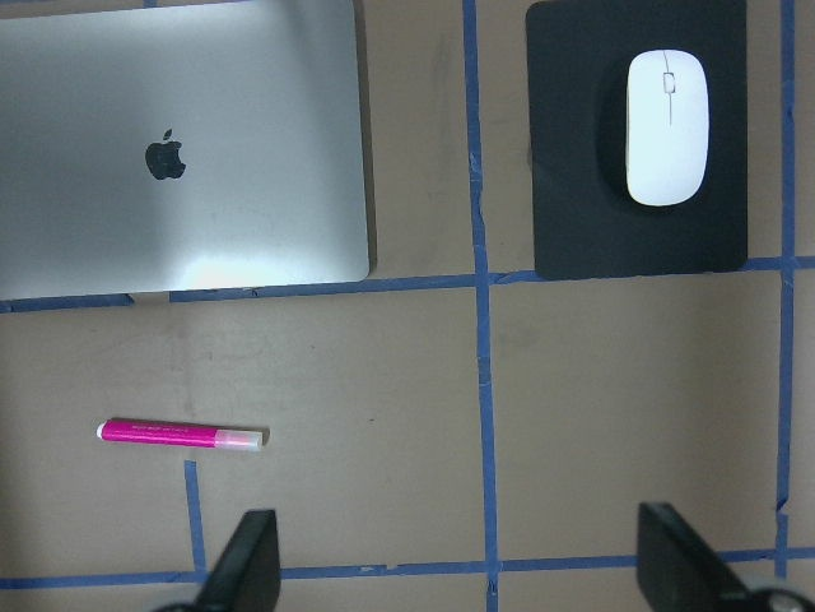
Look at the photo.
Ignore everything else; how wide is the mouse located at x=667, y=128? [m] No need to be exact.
Looks like 0.06 metres.
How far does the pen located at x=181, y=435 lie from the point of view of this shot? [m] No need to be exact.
About 0.48 metres.
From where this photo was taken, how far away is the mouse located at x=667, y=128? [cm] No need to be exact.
43 centimetres.
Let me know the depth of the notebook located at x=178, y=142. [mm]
About 455 millimetres.
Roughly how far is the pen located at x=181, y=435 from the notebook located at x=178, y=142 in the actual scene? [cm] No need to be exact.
My estimate is 23 centimetres.
